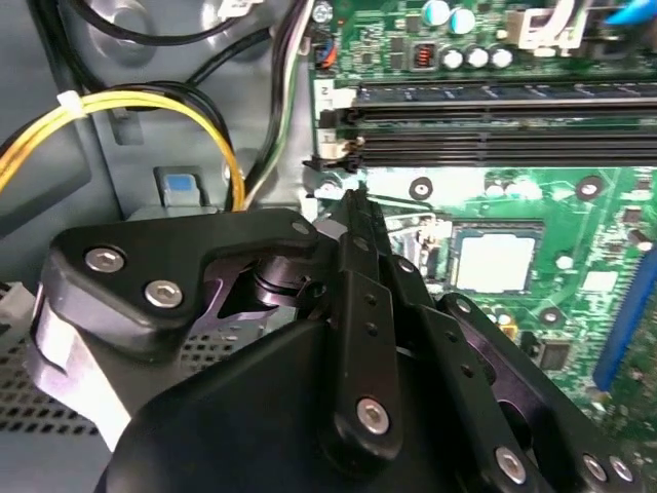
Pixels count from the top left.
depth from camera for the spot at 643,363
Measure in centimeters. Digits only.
20.0

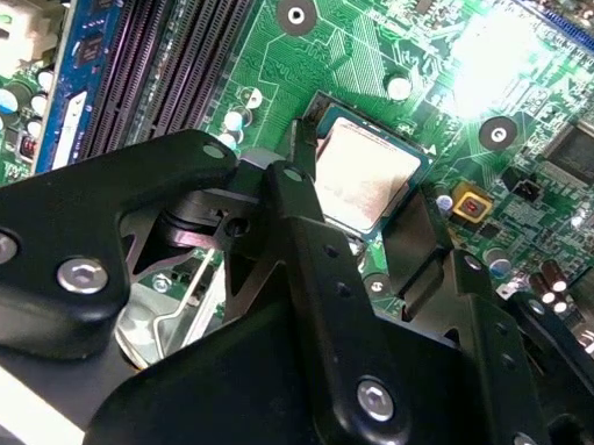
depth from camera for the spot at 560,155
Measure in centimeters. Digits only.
14.7

